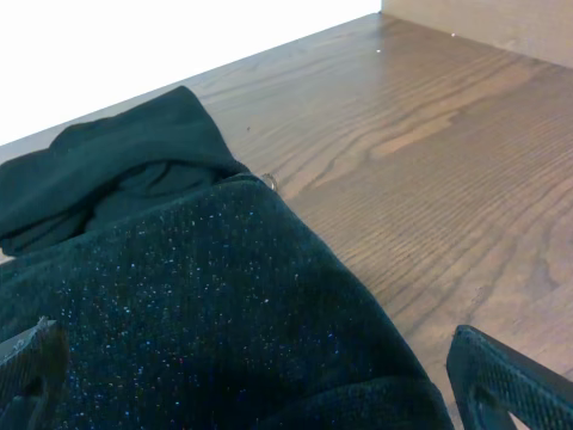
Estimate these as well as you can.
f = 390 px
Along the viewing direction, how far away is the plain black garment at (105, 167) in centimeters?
33.1cm
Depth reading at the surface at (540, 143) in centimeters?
37.3cm
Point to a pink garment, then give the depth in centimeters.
No pink garment in this image
